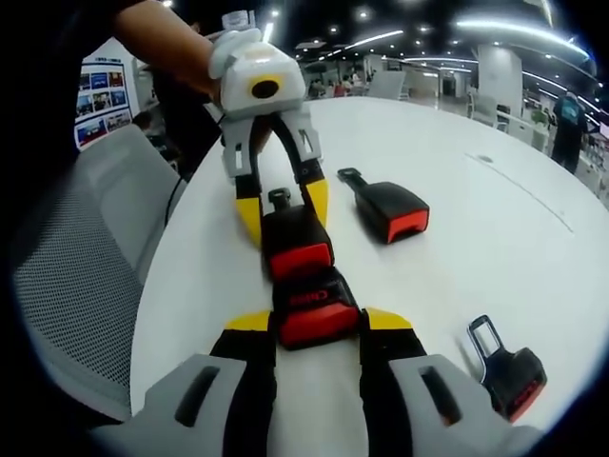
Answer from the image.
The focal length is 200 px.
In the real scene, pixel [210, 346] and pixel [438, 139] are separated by 576 millimetres, point to point.
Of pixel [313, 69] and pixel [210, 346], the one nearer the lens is pixel [210, 346].
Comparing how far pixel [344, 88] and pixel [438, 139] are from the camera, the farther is pixel [344, 88].
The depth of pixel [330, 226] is 204 millimetres.
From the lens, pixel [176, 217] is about 276 millimetres away.
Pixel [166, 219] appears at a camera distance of 298 millimetres.
